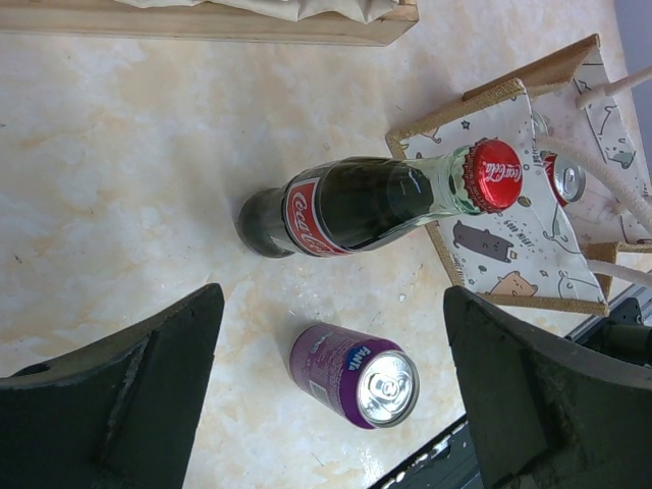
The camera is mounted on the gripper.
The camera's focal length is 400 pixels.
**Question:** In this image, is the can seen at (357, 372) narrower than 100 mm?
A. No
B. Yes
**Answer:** B

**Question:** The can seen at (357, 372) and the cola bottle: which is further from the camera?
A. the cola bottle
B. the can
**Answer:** B

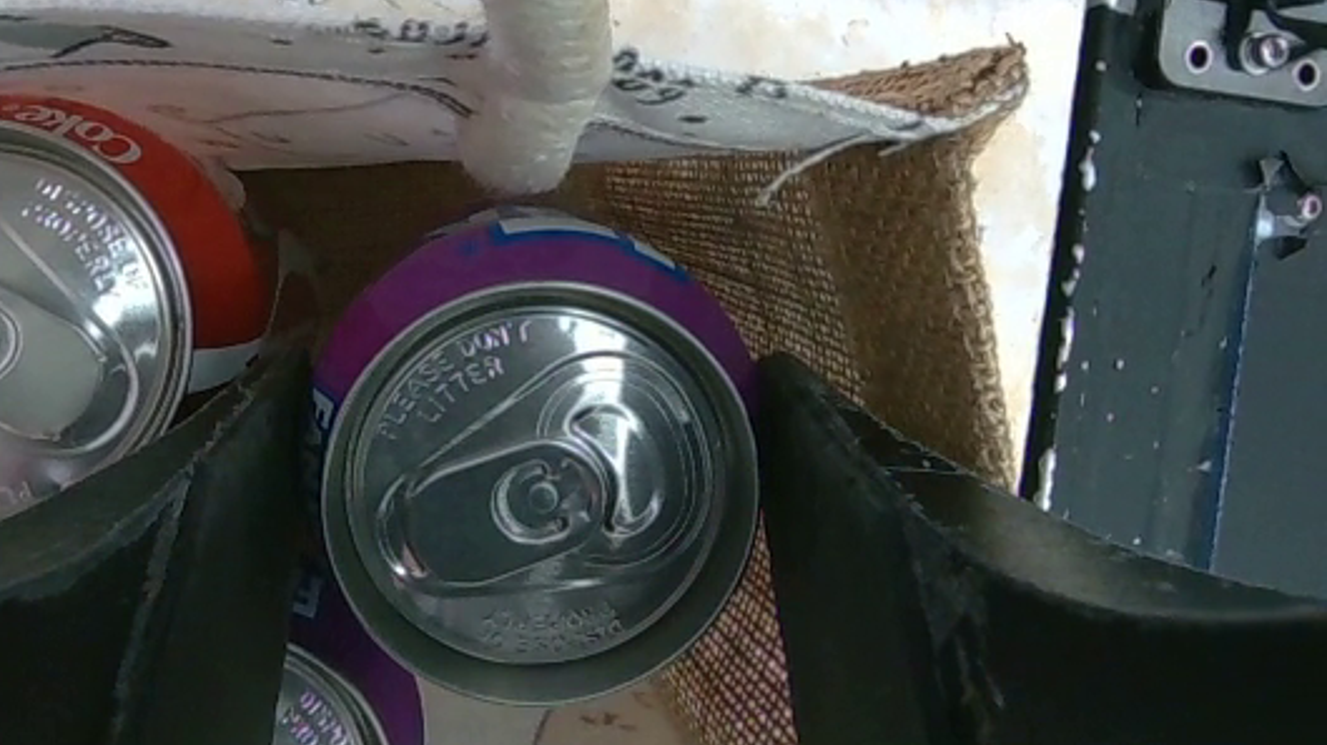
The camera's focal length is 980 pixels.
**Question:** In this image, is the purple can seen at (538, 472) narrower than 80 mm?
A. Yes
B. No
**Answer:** A

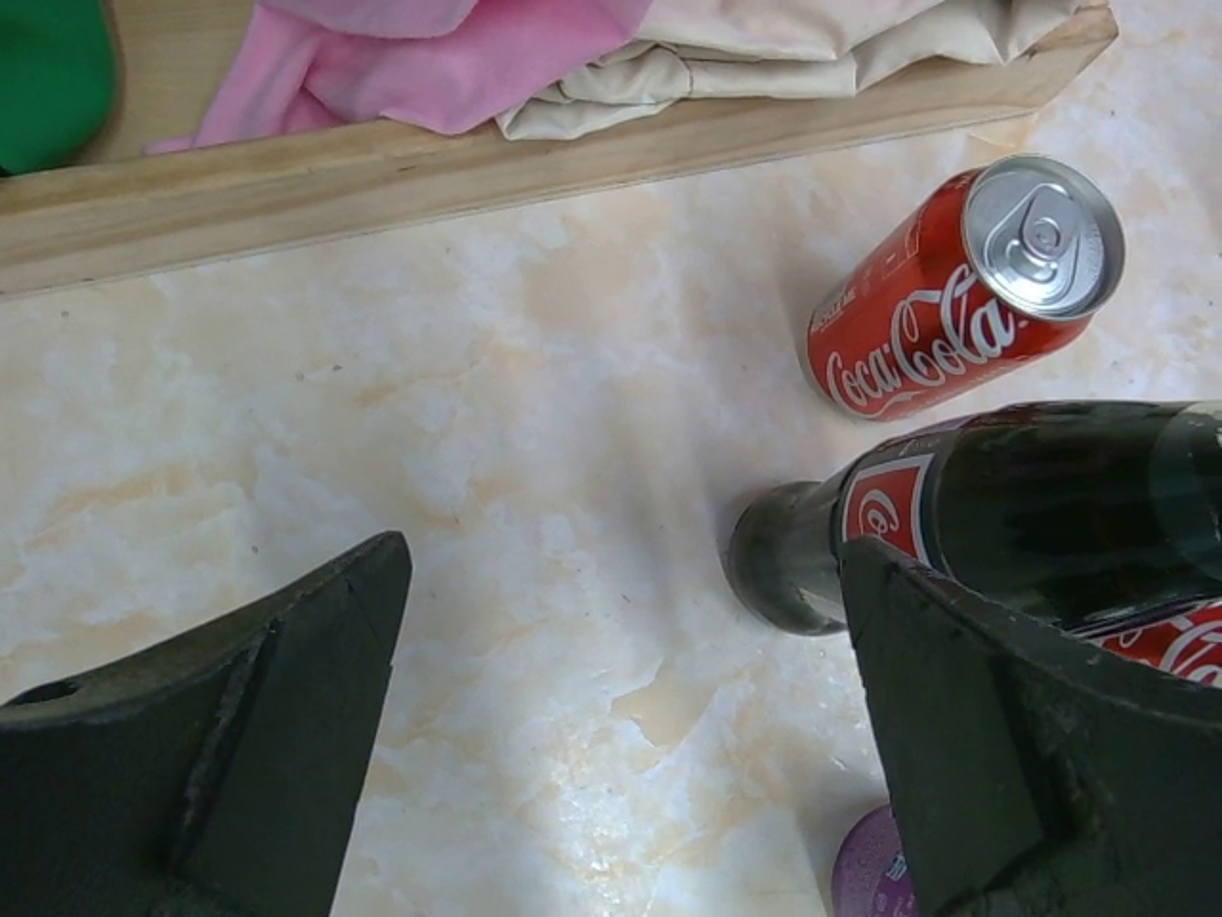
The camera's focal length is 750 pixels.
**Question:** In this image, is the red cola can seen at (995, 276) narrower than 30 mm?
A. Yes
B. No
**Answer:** B

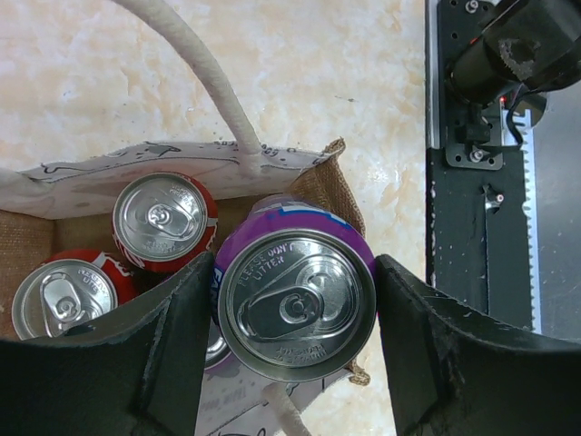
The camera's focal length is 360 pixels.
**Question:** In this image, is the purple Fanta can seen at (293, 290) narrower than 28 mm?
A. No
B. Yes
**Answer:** A

